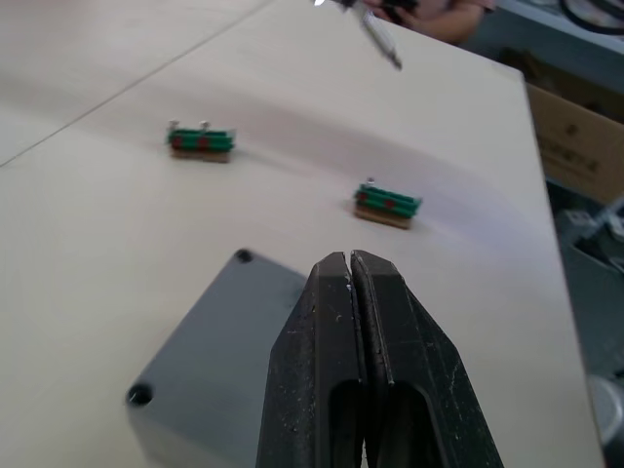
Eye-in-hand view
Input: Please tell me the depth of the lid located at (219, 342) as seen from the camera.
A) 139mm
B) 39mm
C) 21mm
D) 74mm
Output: A
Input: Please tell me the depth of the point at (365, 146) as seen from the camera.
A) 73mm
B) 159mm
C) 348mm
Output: C
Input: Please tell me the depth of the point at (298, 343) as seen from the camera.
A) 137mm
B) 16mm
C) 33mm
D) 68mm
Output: D
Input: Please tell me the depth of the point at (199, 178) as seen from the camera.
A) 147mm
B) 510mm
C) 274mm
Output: C
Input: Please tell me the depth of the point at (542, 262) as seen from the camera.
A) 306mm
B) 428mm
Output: A
